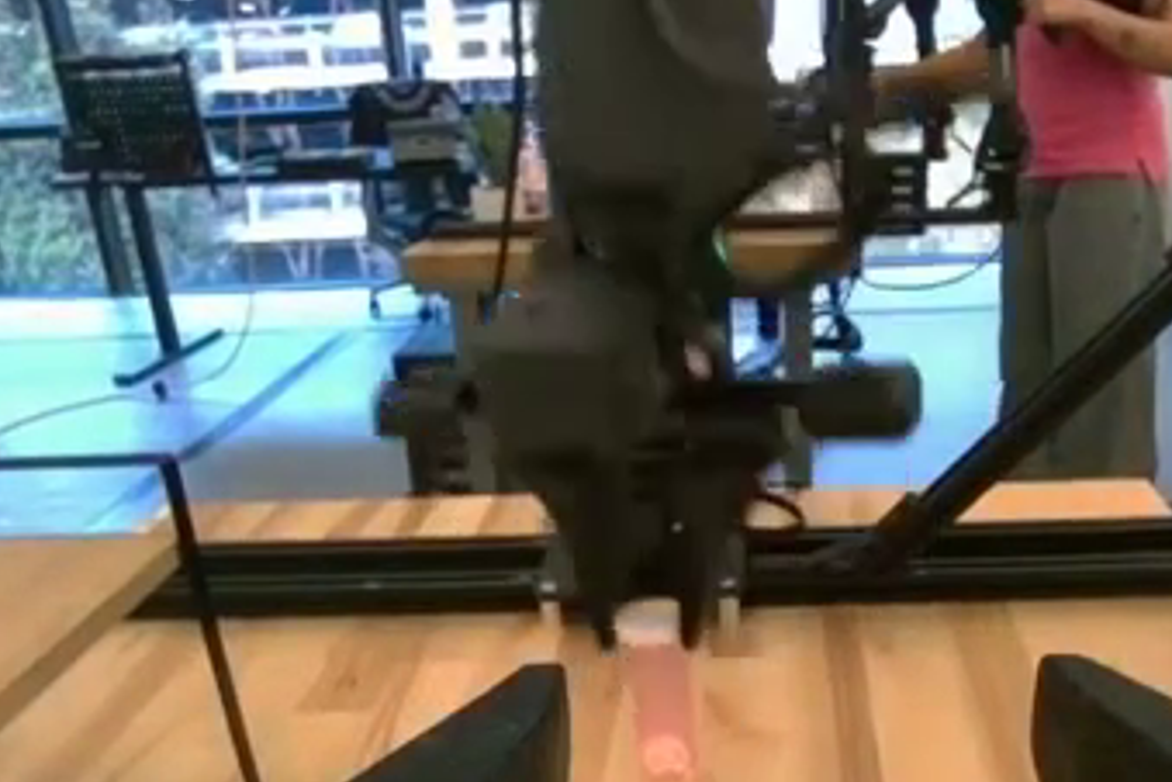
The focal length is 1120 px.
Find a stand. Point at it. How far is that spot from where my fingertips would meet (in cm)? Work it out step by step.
Where the fingertips would meet: pixel (800, 712), depth ≈ 11.0 cm
Stand: pixel (136, 136), depth ≈ 387.1 cm
Forward = object depth - fingertip depth = 387.1 - 11.0 = 376.1 cm
Right of the fingertips ≈ -195.9 cm
Down from the fingertips ≈ -133.9 cm
Distance = √(forward² + right² + down²) = √(376.1² + (-195.9)² + (-133.9)²) = 444.7 cm
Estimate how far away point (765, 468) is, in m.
0.364
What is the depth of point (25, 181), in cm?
421.2
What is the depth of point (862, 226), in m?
1.954
